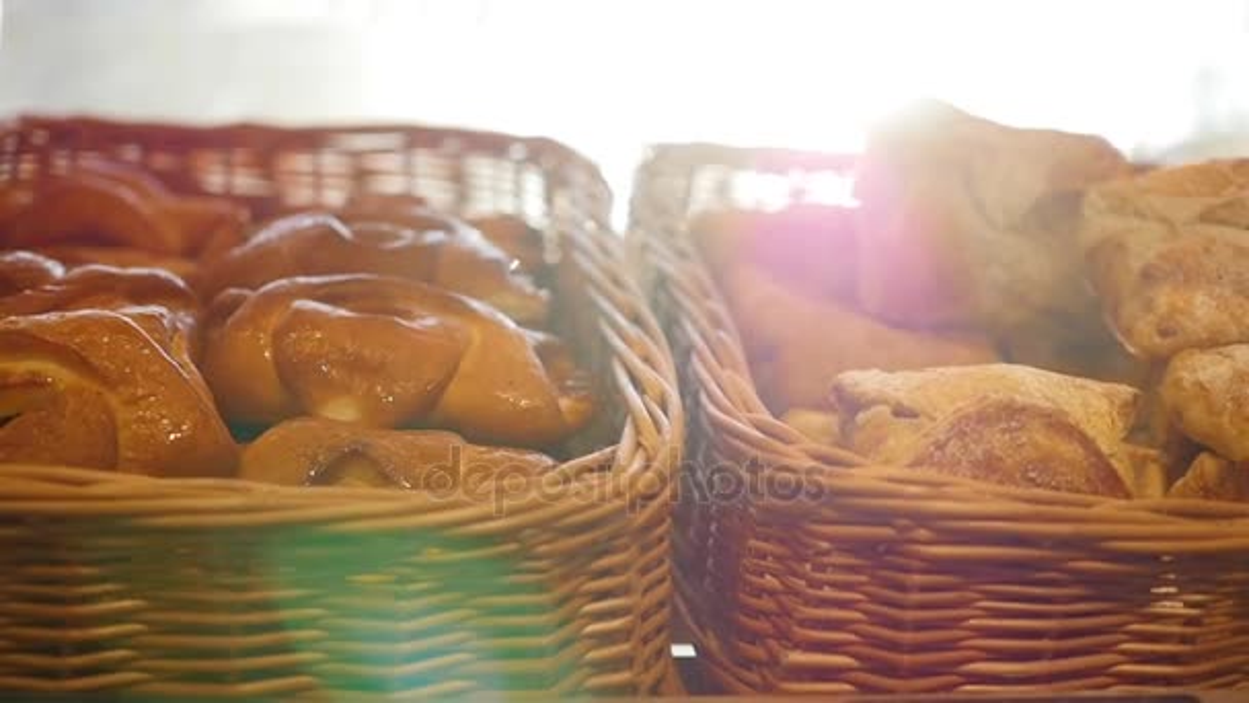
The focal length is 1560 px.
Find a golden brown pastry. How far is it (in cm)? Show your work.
Position in the image: (389, 362)
Edge pixels: (208, 334), (590, 399)
Size in the image = sqrt((590 - 208)^2 + (399 - 334)^2) = 387 px
Real size: about 13.0 cm
Depth = focal length * real size / size in the image = 1560 * 13.0 / 387 = 52.4 cm
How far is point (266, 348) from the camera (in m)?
0.515
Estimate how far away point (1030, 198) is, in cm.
59.9
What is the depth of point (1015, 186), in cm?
60.0
